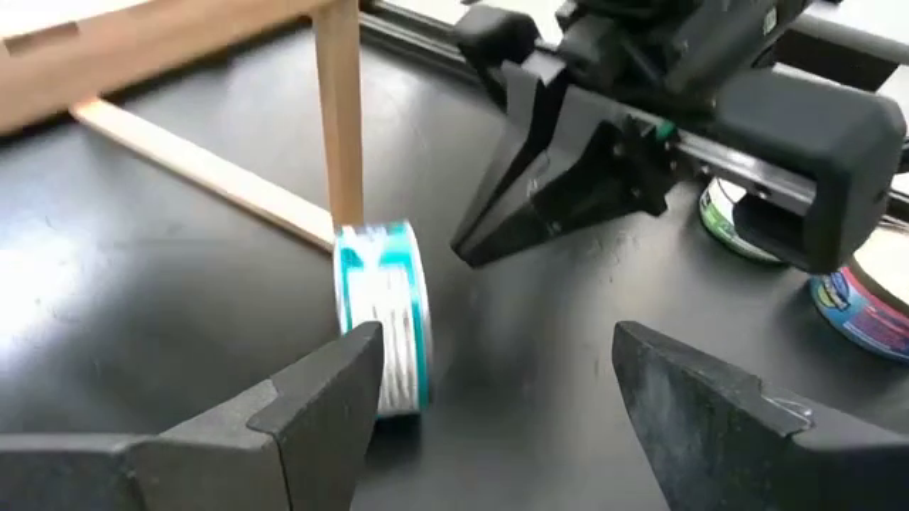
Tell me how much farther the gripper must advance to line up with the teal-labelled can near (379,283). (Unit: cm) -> approx. 7.2 cm
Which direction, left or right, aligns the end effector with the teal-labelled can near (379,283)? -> left
